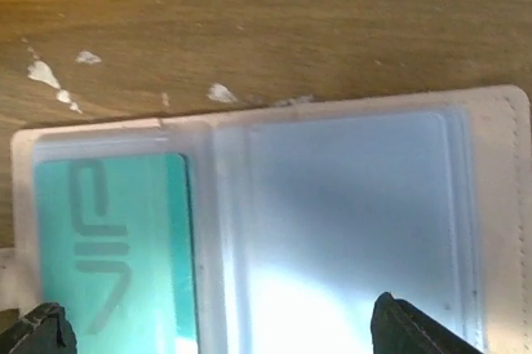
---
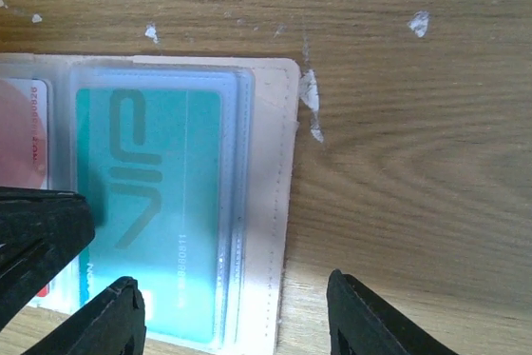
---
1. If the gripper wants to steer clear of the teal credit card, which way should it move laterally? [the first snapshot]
right
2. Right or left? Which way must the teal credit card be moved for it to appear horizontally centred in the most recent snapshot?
right
